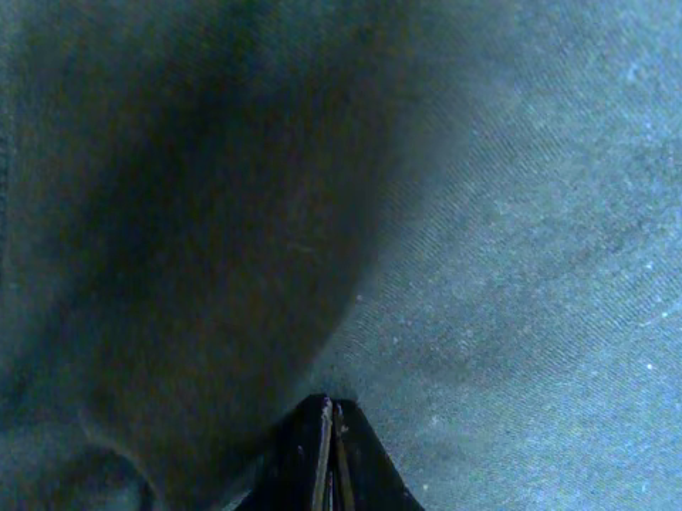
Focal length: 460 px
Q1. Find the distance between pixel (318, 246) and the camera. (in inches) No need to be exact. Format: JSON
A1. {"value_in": 3}

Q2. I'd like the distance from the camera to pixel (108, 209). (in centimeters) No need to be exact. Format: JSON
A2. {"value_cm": 8}

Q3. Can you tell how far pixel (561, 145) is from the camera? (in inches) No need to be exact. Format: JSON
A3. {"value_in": 4}

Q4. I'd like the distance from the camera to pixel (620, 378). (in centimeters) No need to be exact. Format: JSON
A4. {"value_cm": 10}

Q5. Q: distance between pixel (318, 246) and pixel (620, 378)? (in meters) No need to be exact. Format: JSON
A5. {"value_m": 0.07}

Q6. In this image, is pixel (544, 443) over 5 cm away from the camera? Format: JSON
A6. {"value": true}

